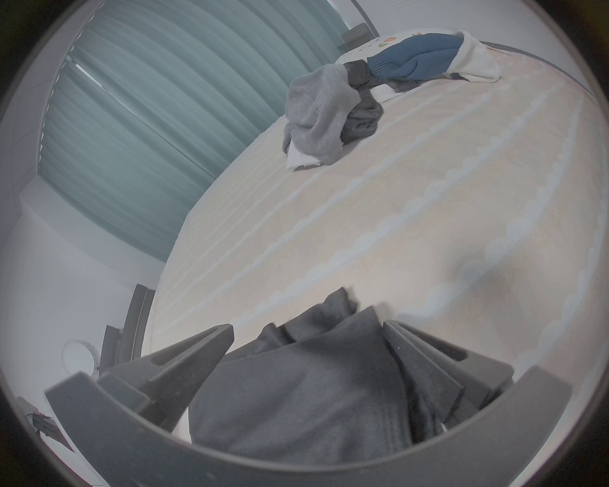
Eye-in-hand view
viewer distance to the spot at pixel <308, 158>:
0.256 m
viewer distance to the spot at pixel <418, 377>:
0.054 m
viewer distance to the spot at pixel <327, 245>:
0.174 m
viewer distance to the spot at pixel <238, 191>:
0.493 m
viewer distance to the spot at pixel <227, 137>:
1.122 m
